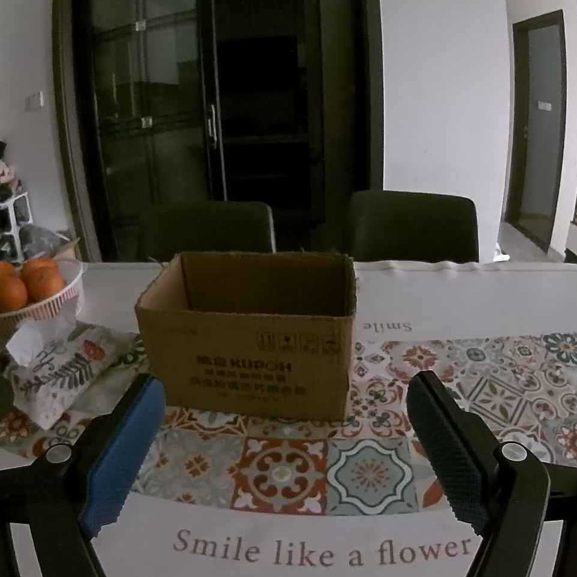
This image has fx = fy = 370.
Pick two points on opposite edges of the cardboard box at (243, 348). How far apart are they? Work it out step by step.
Real size ≈ 20.3 cm
Edges: (240, 412), (248, 253)
Size in pixels = √((248 − 240)² + (412 − 253)²) = 159 px
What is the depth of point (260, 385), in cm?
39.2
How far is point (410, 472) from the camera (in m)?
0.33
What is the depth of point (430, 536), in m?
0.26
